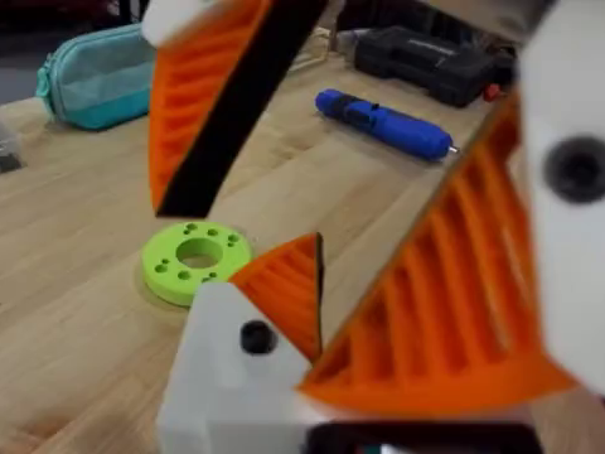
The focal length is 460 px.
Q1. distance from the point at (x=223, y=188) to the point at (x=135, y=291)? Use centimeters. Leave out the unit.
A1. 16.9

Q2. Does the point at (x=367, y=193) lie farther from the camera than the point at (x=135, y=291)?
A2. Yes.

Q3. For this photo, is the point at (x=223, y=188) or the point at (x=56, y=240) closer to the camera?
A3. point at (x=56, y=240)

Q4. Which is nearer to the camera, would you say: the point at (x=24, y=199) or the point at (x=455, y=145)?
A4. point at (x=24, y=199)

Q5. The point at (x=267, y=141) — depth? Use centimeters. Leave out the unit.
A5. 59.9

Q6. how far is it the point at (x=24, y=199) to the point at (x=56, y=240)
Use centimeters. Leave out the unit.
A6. 7.0

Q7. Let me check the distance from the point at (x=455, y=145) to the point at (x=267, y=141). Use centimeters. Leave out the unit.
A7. 28.5

